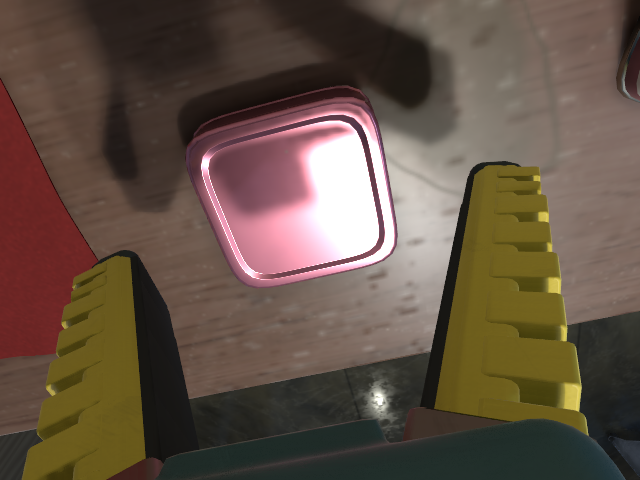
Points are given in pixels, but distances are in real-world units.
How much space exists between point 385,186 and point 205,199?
2.85 inches

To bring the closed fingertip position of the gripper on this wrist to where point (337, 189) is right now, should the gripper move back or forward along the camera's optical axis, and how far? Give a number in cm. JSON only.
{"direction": "forward", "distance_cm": 2.8}

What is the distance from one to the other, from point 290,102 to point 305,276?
0.247 ft

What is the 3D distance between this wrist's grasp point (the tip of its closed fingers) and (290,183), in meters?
0.036

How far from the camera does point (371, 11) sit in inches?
5.96

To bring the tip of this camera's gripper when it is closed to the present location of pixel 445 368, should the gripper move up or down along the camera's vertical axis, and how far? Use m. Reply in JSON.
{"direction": "down", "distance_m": 0.019}

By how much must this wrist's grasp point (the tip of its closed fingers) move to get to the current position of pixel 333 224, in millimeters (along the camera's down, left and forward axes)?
(-8, -10, 36)

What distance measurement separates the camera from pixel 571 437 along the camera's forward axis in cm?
4.4

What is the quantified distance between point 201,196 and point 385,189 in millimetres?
74

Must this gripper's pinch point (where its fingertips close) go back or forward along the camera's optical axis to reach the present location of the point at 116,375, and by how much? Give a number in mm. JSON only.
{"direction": "back", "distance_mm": 55}

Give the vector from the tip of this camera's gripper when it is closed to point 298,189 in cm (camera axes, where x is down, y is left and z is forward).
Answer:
(-2.2, 0.4, 2.7)

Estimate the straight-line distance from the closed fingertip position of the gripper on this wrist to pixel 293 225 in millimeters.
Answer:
37

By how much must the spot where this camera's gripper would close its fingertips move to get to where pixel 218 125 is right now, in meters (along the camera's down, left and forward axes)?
(-0.044, 0.033, 0.016)

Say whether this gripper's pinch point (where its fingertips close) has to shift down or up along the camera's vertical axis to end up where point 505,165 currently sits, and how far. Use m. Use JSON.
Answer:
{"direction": "up", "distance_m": 0.023}

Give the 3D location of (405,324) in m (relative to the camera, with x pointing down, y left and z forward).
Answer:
(0.046, -0.047, 0.230)

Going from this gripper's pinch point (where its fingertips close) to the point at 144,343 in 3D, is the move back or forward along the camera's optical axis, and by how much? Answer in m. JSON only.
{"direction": "back", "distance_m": 0.044}

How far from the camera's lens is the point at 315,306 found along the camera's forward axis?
0.727 feet

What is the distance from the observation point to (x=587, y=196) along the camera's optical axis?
0.632ft

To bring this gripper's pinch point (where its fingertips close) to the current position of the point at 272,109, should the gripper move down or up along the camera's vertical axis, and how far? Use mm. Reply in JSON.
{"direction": "up", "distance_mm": 50}

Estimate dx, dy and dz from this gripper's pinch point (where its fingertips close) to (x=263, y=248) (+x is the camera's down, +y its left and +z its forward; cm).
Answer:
(0.2, 2.0, 4.1)
